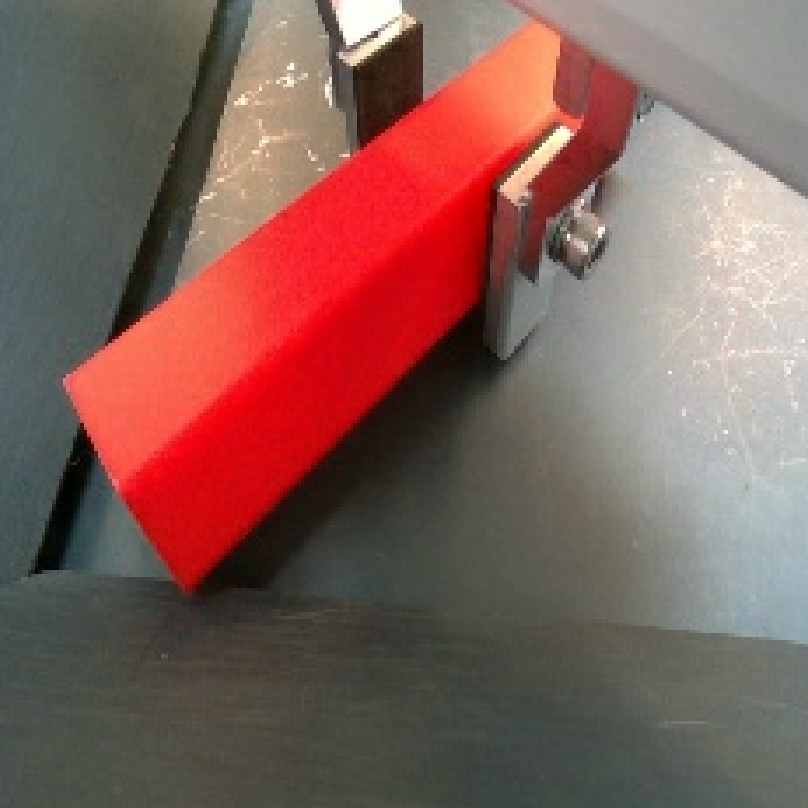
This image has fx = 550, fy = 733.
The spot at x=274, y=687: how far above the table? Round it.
The spot at x=274, y=687 is 1 in above the table.
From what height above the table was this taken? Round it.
The camera is 5 in above the table.
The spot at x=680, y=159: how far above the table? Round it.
Measured up from the table, the spot at x=680, y=159 is at 0 in.
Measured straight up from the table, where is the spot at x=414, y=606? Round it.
Measured up from the table, the spot at x=414, y=606 is at 0 in.
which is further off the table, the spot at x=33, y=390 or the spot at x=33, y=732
Of the spot at x=33, y=390 and the spot at x=33, y=732, the spot at x=33, y=732 is higher.
